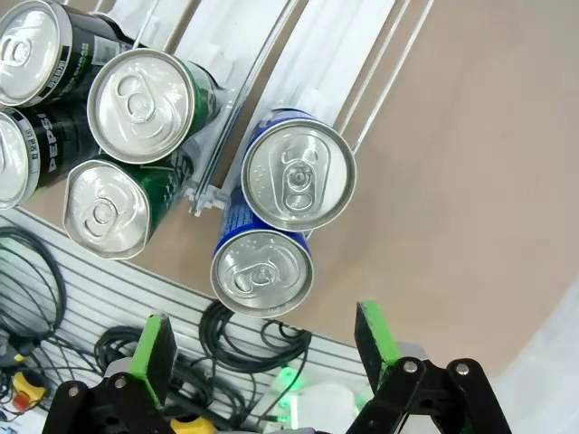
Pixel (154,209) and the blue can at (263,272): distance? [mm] 61
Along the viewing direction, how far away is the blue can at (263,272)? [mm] 160
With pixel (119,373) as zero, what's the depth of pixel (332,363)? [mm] 479
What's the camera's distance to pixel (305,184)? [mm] 144
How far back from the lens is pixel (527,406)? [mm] 925
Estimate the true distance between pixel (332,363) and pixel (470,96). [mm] 493
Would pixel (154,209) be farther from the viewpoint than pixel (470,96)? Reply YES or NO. NO
